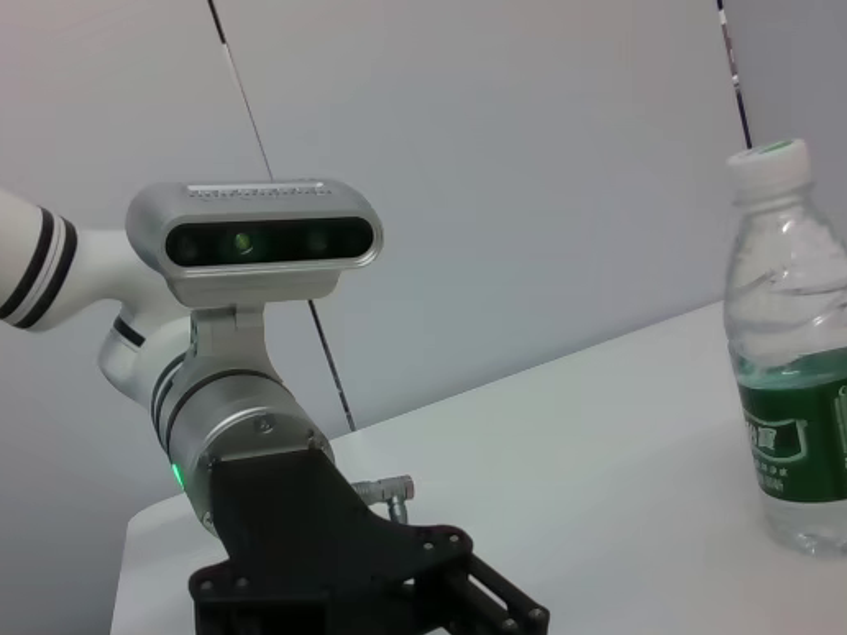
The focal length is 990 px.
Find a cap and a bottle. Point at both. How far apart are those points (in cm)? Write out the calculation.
Cap: at (767, 171), depth ≈ 40.0 cm
Bottle: at (800, 306), depth ≈ 40.5 cm
Difference across the image ≈ 5.5 cm
Depth difference = 40.5 - 40.0 = 0.5 cm
Distance = sqrt(difference across the image^2 + depth difference^2) = sqrt(5.5^2 + 0.5^2) = 5.5 cm
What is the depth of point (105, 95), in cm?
75.8
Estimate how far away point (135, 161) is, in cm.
77.4
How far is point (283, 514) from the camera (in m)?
0.34
